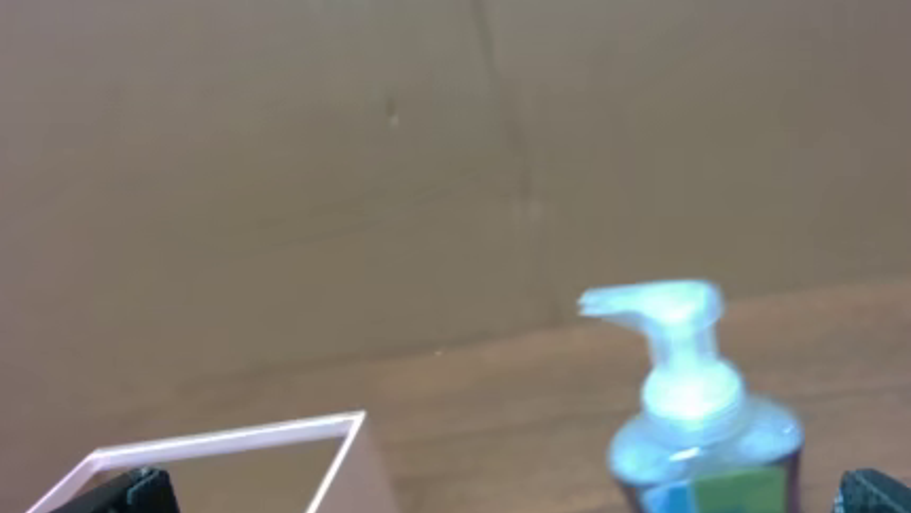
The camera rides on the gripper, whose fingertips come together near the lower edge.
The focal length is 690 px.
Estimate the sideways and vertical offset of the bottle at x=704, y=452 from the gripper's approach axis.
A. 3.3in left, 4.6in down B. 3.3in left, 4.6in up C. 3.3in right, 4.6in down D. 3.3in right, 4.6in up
C
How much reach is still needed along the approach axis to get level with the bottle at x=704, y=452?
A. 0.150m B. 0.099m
A
